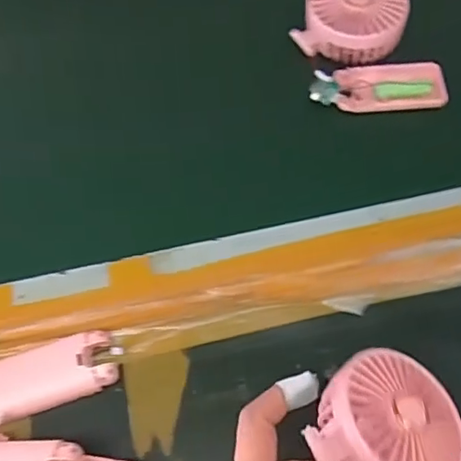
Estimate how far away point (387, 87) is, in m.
0.48
